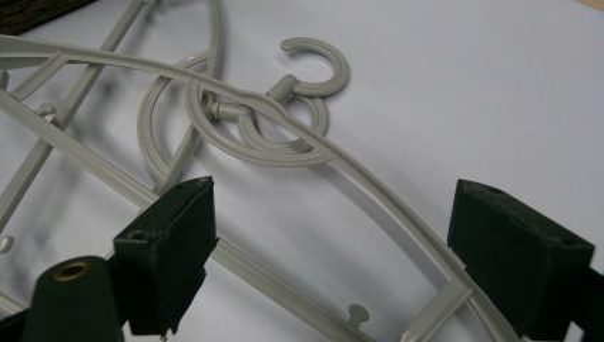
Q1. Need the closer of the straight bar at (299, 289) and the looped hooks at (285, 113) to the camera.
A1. straight bar

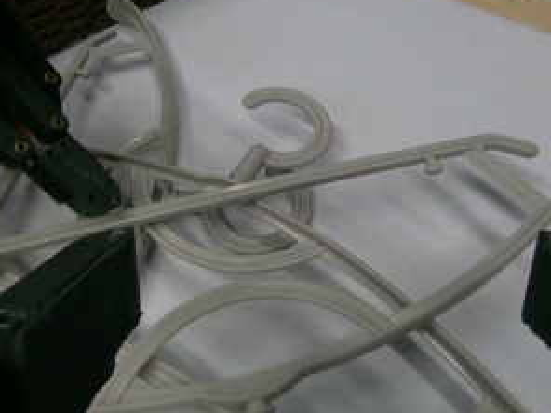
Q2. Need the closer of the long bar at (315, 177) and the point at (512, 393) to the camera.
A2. point at (512, 393)

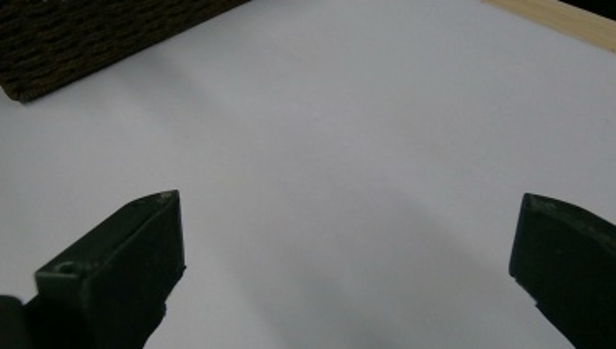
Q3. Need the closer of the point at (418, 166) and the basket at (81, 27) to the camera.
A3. point at (418, 166)

